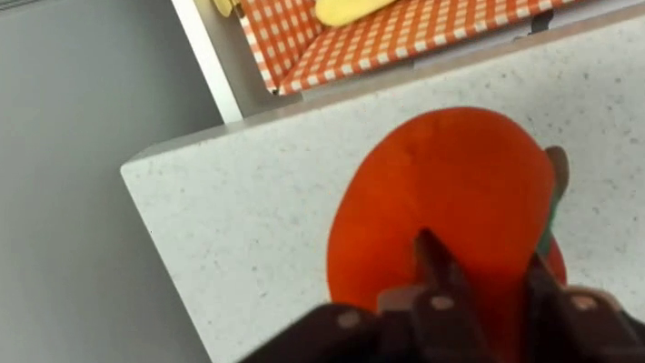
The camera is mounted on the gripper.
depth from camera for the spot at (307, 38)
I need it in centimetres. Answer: 41.3 centimeters
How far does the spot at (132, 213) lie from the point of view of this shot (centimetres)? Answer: 47.4 centimeters
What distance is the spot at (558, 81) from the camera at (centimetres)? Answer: 27.2 centimeters
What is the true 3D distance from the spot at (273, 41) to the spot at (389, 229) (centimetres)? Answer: 24.9 centimeters
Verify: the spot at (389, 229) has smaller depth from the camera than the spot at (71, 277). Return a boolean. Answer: true
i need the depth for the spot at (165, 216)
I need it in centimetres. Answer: 36.6 centimeters
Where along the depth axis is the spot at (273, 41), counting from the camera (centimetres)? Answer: 38.9 centimeters
